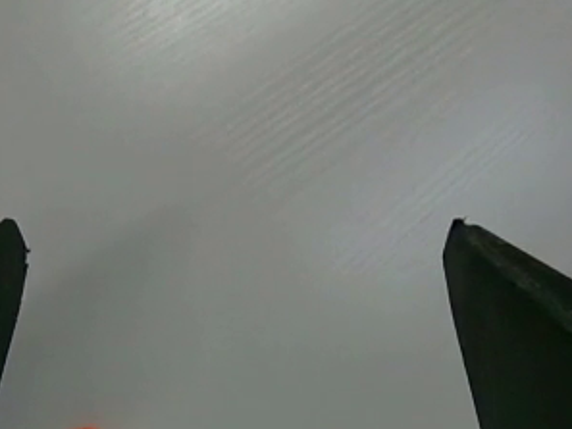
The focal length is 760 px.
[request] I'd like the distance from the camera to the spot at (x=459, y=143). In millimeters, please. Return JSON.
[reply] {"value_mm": 336}
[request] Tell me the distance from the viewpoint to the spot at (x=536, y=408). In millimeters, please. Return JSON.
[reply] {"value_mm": 104}
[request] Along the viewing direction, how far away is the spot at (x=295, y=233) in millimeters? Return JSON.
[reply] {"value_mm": 317}
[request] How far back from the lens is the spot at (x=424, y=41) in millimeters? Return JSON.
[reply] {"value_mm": 323}
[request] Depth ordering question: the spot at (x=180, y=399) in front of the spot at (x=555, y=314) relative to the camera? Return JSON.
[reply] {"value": false}
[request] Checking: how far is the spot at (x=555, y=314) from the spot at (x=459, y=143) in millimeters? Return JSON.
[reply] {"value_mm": 247}
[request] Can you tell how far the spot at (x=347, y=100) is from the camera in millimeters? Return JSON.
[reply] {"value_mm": 316}
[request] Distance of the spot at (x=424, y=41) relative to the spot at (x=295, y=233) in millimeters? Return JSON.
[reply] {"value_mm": 100}
